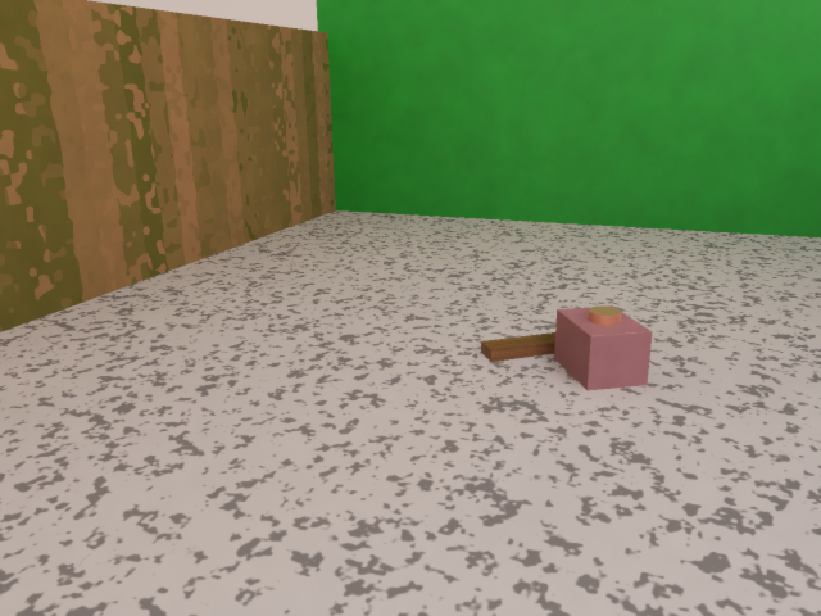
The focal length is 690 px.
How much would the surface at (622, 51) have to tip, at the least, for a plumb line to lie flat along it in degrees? 0
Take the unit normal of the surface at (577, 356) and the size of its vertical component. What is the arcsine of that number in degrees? 0
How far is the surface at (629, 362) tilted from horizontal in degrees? 90
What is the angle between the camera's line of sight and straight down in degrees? 72
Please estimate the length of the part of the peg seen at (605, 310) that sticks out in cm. 0.8
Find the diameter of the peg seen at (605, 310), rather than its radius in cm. 2.6
